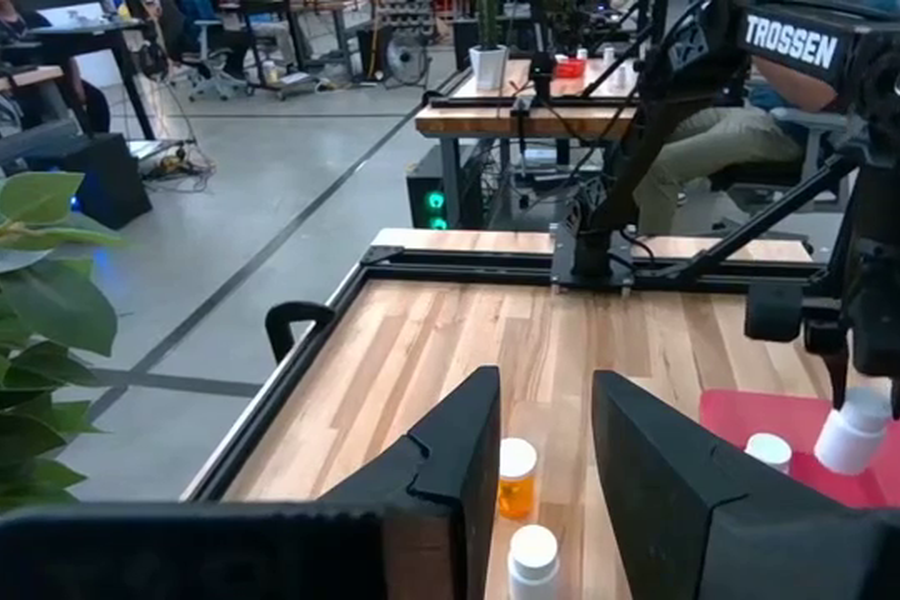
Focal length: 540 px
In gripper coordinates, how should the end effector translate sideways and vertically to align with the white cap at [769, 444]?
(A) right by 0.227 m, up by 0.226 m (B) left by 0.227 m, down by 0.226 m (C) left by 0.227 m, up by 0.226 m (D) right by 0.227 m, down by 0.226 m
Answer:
D
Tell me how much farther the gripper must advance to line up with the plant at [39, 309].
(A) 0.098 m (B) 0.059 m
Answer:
B
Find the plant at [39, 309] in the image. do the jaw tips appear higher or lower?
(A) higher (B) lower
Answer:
B
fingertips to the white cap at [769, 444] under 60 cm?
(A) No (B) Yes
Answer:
B
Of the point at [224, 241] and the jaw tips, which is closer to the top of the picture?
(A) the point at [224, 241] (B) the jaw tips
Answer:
A
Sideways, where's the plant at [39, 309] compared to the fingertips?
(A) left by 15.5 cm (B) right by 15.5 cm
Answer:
A
